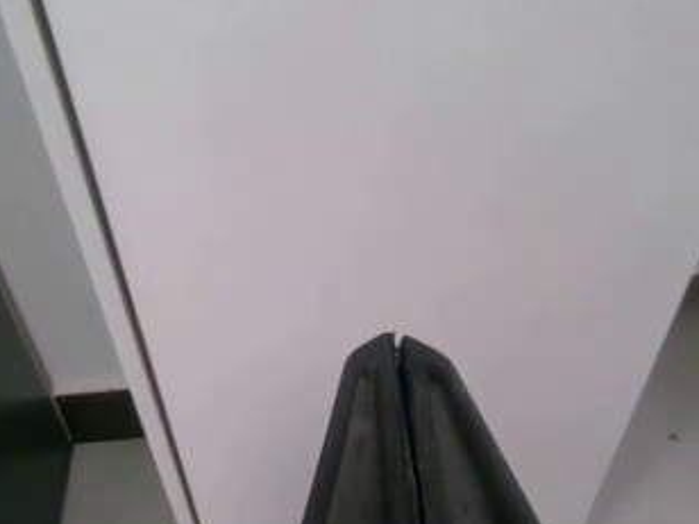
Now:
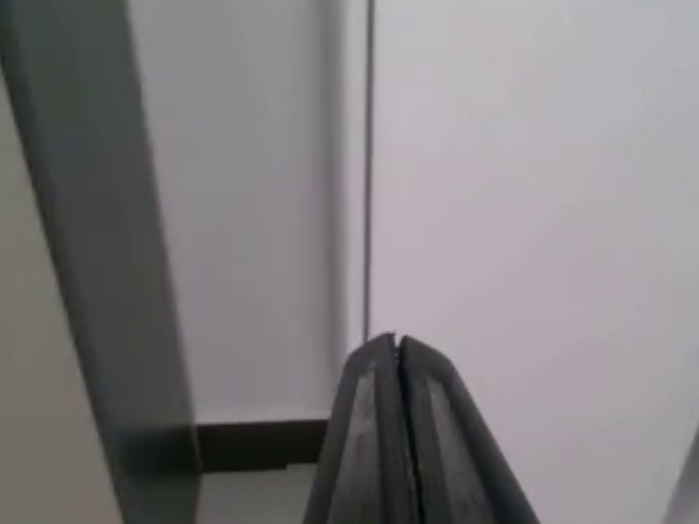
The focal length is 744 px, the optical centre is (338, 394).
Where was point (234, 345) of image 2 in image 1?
[86, 306]
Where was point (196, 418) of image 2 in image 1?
[54, 389]
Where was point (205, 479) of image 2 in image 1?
[77, 451]
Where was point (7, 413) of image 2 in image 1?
out of view
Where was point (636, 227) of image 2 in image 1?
[513, 221]
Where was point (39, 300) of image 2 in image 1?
out of view
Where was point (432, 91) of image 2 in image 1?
[163, 43]
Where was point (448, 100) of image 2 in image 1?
[192, 56]
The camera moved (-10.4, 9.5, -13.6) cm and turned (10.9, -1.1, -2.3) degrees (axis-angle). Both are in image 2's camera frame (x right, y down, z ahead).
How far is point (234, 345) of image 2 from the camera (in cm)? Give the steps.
In image 1: (86, 306)
Lens distortion: small
With the camera's turn undone = (86, 306) rotated by (-10.9, 1.1, 2.3) degrees = (104, 438)
Parallax in x = 104 - 234 = -130 px
Pixels from centre = 104 - 338 = -234 px
Depth = (focal length × move right - pixels from centre × move ahead) / parallax = (744 × (-10.4) - (-234) × (-13.6)) / (-130) = (-7737.6 - 3182.4) / (-130) = -10920 / (-130) = 84.0 cm
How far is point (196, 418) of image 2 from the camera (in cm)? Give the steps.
In image 1: (54, 389)
Lens distortion: small
With the camera's turn undone = (54, 389) rotated by (-10.9, 1.1, 2.3) degrees = (64, 520)
Parallax in x = 64 - 196 = -132 px
Pixels from centre = 64 - 338 = -274 px
Depth = (focal length × move right - pixels from centre × move ahead) / parallax = (744 × (-10.4) - (-274) × (-13.6)) / (-132) = (-7737.6 - 3726.4) / (-132) = -11464 / (-132) = 86.8 cm
